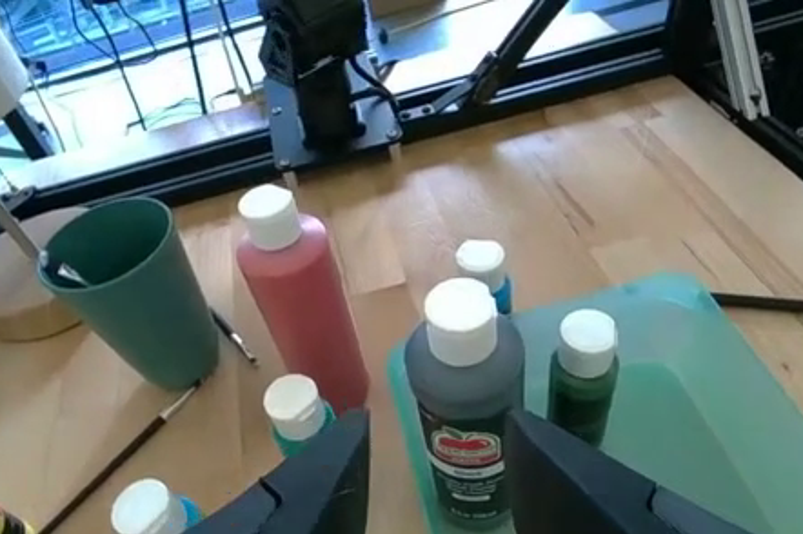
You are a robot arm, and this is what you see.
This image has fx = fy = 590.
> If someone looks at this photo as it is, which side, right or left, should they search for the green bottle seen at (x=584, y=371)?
right
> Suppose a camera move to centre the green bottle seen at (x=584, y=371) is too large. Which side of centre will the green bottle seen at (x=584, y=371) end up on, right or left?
left
